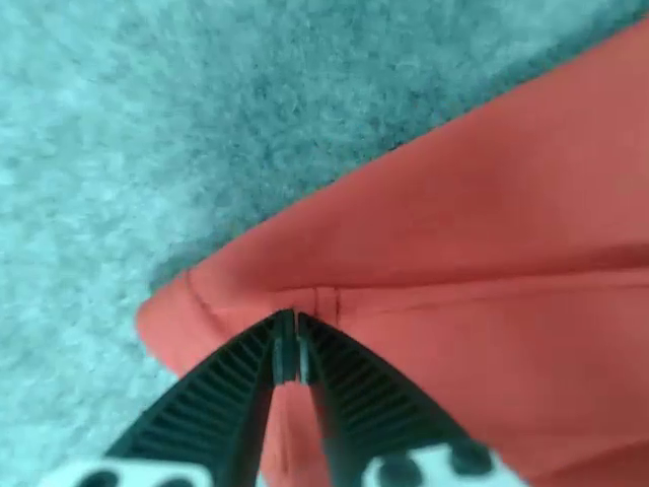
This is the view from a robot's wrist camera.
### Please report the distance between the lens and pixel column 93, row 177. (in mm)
130mm

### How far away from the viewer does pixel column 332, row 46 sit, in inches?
4.7in

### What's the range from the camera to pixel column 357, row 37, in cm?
11.8cm

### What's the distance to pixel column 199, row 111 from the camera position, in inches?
4.9in

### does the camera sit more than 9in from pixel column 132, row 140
No

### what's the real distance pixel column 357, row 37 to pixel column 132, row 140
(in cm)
6.7cm

